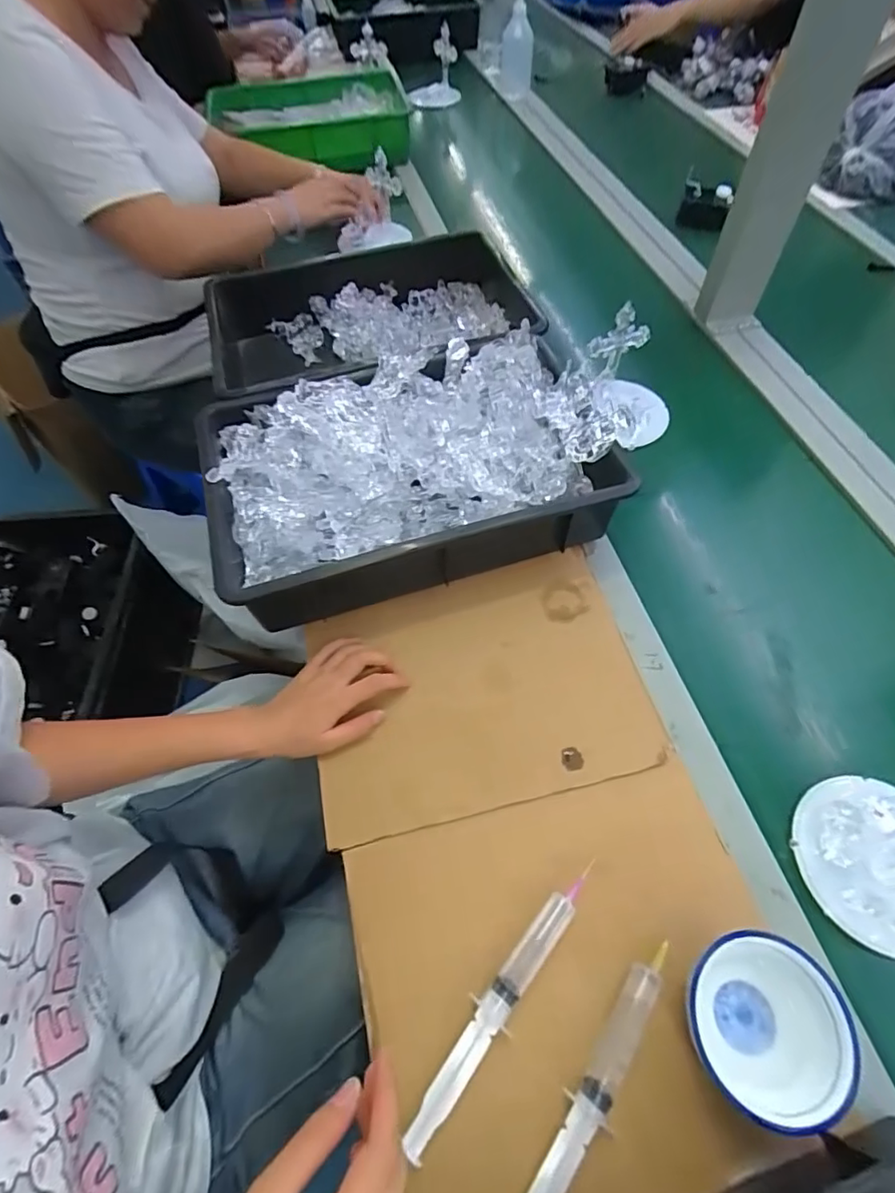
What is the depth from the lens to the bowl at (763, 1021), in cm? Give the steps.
Edge pixels: (772, 934), (774, 1132)
Real span across the line of sight ~ 13.1 cm
Span in pixels = sqrt((774 - 772)**2 + (1132 - 934)**2) = 198 px
Focal length ~ 540 px
Depth = focal length * real span / span in pixels = 540 * 13.1 / 198 = 35.7 cm
